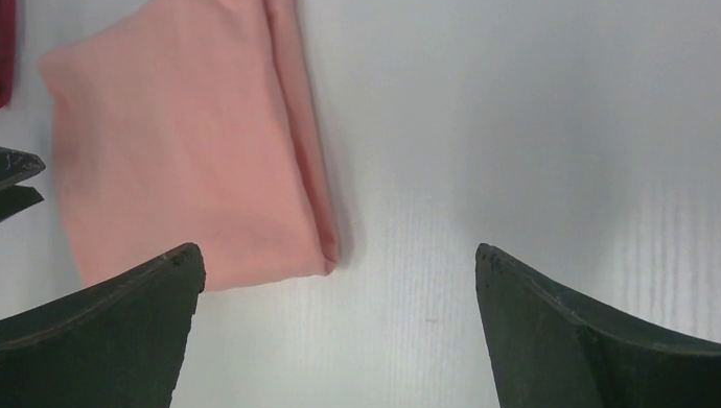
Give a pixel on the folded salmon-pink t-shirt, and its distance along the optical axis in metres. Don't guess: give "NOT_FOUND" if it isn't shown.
[185, 153], 0.31 m
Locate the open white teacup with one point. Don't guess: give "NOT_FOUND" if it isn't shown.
NOT_FOUND
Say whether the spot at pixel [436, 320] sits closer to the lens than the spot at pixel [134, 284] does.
no
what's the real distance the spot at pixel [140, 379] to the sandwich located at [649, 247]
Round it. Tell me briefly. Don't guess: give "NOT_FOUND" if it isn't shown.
NOT_FOUND
